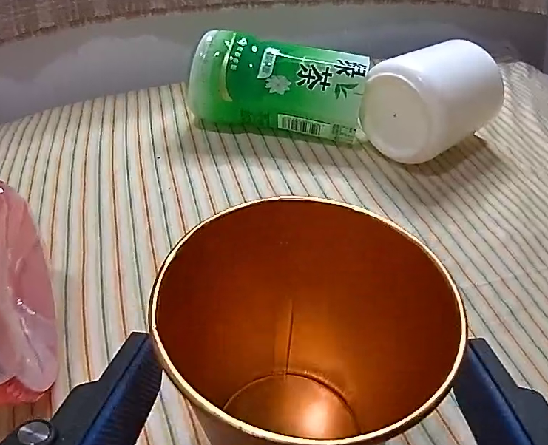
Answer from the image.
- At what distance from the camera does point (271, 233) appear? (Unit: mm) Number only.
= 133
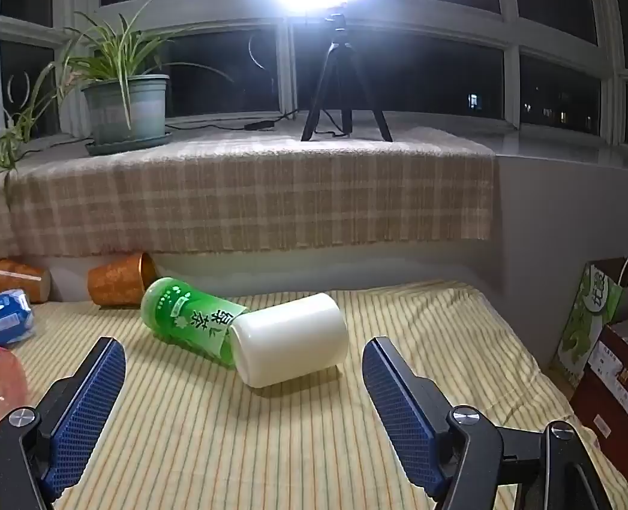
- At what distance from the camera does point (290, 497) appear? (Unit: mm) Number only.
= 236
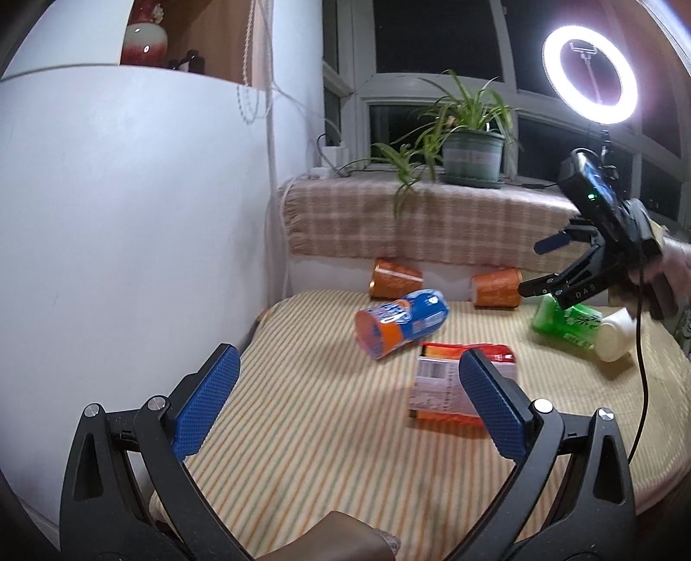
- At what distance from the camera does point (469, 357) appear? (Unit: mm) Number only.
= 95
